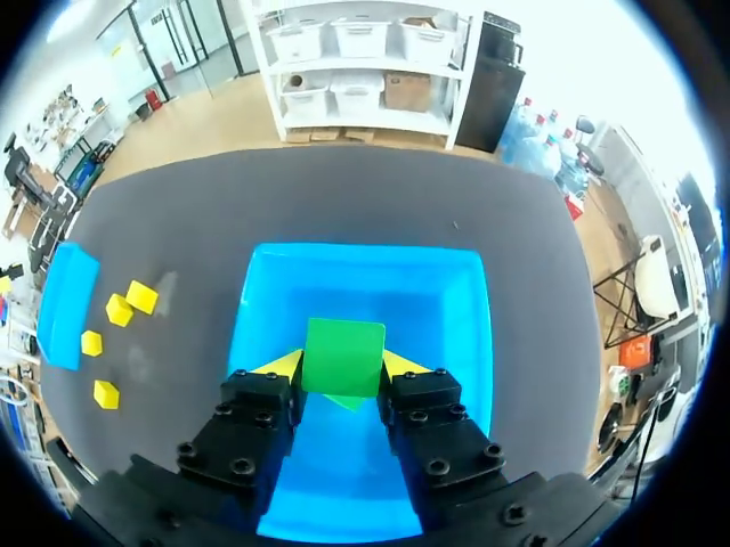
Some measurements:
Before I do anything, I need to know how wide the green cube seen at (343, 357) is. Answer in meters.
about 0.034m

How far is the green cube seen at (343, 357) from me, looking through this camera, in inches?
about 4.0in

